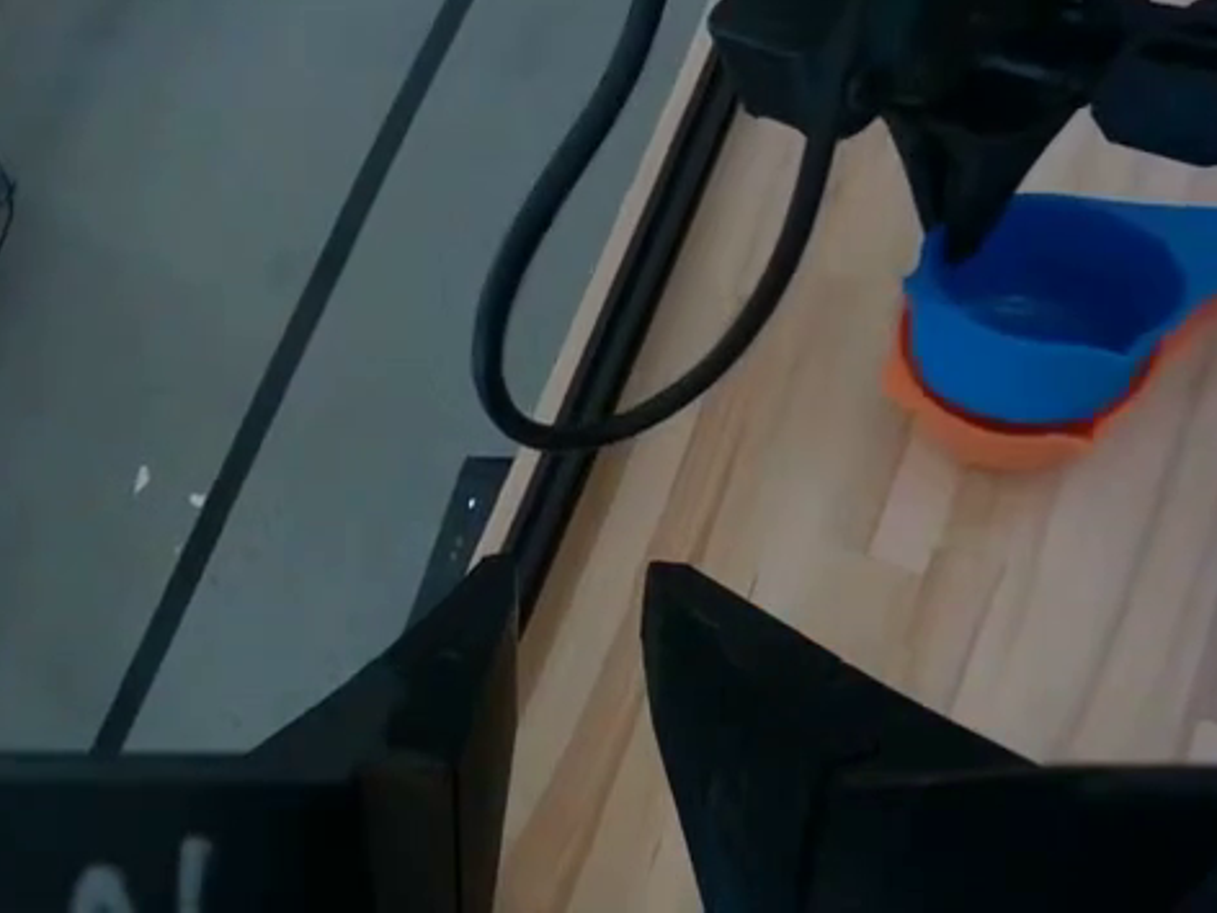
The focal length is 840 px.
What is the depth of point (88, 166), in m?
2.22
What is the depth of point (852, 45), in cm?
20.2
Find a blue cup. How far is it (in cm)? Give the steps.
Position in the image: (1045, 318)
Edges: (1120, 202), (1120, 398)
Size in pixels = 398 - 202 = 196 px
Real size ~ 6.7 cm
Distance = focal length * real size / size in pixels = 840 * 6.7 / 196 = 28.7 cm
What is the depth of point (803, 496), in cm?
37.1
